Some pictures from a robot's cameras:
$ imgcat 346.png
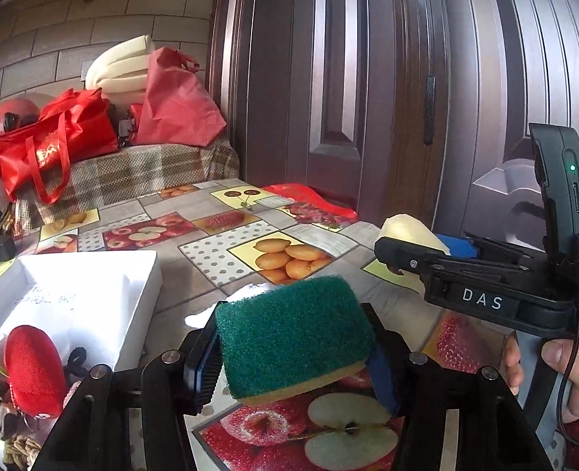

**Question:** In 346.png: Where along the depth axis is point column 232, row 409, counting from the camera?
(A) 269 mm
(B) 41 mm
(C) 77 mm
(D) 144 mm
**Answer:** (D)

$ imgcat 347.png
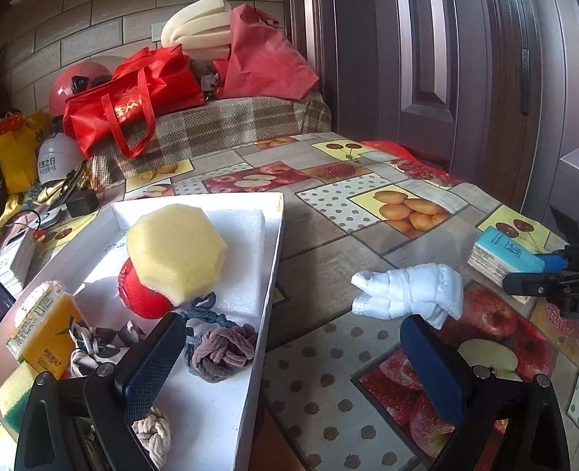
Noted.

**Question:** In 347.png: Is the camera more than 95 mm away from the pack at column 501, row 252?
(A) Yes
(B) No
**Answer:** (A)

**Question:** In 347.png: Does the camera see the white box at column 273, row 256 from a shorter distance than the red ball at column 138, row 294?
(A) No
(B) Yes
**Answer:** (A)

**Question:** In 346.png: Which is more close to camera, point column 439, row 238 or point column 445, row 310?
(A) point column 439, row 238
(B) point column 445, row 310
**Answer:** (A)

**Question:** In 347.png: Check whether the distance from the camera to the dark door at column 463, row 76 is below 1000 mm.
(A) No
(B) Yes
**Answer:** (B)

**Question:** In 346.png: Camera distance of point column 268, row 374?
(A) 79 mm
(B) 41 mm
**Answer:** (A)

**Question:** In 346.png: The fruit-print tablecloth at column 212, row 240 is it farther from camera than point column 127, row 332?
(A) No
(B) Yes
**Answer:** (B)

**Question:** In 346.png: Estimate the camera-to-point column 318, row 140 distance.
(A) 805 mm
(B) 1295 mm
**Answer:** (A)

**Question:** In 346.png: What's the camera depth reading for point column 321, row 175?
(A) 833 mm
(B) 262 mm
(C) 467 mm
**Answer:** (A)

